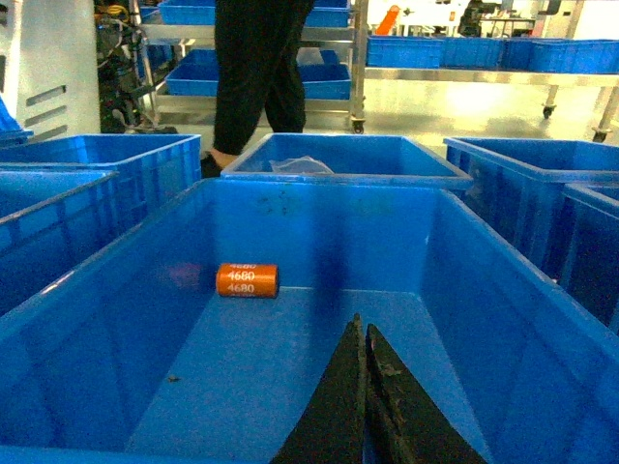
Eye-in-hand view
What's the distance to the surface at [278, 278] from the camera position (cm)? That's 53.6 cm.
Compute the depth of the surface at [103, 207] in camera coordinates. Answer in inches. That's 20.4 in.
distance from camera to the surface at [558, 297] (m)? 0.240 m from the camera.
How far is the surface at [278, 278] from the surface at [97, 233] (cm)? Somewhere around 24.2 cm.
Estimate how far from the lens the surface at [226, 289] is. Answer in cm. About 51.2 cm from the camera.
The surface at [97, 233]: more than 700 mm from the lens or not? No.
